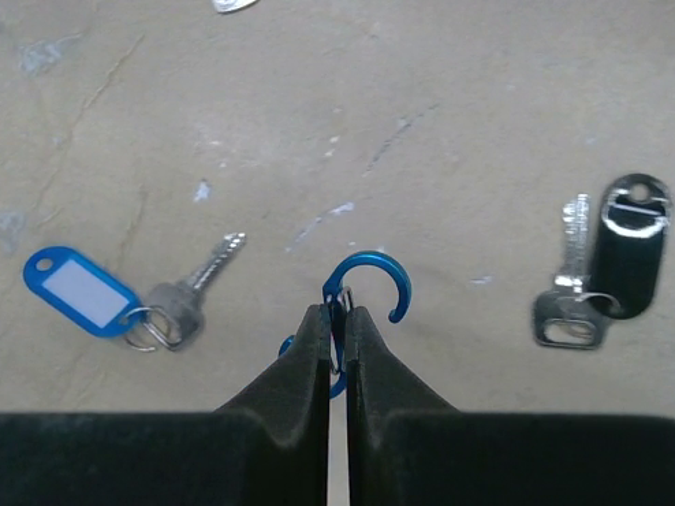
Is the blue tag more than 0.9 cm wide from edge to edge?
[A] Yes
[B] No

[A] Yes

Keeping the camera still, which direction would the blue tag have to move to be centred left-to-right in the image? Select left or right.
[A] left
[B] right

[B] right

